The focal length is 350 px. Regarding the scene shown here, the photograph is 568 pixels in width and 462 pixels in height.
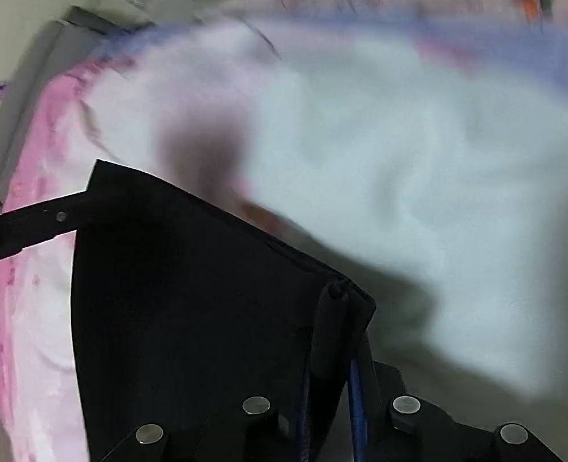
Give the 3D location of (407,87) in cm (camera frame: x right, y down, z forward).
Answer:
(5.0, -6.1, 13.4)

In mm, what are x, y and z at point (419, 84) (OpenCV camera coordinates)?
(55, -62, 131)

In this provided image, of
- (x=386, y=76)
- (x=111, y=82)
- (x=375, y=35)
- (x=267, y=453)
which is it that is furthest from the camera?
(x=111, y=82)

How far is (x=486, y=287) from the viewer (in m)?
0.09

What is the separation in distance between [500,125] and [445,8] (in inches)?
31.73

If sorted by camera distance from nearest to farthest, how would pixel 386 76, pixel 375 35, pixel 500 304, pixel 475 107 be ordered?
1. pixel 500 304
2. pixel 475 107
3. pixel 386 76
4. pixel 375 35

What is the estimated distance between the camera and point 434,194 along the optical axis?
0.346 ft

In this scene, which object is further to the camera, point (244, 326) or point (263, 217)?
point (263, 217)

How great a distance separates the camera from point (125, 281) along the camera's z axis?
156mm

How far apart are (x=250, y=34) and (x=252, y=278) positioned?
220 mm

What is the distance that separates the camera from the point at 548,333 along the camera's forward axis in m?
0.07

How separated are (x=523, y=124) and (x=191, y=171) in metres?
0.19

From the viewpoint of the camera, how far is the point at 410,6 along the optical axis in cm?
74.8

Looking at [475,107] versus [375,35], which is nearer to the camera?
[475,107]

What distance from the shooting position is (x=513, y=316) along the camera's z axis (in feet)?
0.26

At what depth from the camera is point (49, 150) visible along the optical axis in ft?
2.70

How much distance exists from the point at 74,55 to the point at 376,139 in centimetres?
165.4

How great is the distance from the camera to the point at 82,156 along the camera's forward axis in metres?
0.38

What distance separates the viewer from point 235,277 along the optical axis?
127 millimetres

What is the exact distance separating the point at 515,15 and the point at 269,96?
0.72 metres

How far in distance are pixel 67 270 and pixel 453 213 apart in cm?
42.9

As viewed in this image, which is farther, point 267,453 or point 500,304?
point 500,304

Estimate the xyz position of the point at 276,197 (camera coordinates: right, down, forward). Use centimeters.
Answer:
(-0.4, -1.5, 16.2)
